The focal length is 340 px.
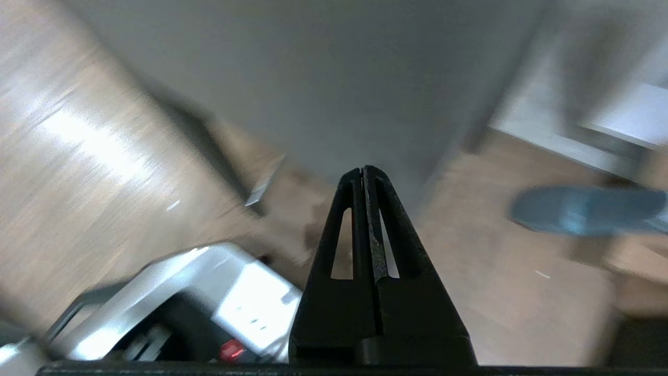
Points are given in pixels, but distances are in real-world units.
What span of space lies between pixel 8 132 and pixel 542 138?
5.163ft

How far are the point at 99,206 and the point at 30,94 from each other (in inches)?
21.48

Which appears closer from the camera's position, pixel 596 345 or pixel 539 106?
pixel 596 345

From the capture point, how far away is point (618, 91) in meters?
0.62

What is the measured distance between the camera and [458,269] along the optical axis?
747 millimetres

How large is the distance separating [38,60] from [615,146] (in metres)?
1.77

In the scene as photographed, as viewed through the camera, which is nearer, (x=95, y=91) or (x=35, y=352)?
(x=35, y=352)

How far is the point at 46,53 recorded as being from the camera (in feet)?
3.83

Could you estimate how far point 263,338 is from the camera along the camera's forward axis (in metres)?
0.51

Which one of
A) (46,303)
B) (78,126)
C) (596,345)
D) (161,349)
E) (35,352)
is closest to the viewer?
(35,352)

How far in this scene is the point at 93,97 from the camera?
1.06 metres

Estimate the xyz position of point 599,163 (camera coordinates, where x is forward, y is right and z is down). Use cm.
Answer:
(80.2, 62.9, -5.8)

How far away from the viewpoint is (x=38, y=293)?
0.84 metres

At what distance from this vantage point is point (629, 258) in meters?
0.56

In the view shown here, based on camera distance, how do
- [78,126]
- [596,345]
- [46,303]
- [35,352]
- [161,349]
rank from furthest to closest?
[78,126] → [46,303] → [596,345] → [161,349] → [35,352]

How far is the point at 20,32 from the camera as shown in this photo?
122.6cm

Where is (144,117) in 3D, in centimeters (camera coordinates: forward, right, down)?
(101.0, -58.5, -21.3)

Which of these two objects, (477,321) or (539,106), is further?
(539,106)

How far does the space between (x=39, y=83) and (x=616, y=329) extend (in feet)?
5.67

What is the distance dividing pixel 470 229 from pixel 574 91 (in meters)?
0.49

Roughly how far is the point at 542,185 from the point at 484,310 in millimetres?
332

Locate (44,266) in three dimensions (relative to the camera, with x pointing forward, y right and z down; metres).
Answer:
(0.868, -0.768, 0.207)

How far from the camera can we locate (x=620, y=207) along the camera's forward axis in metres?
0.59
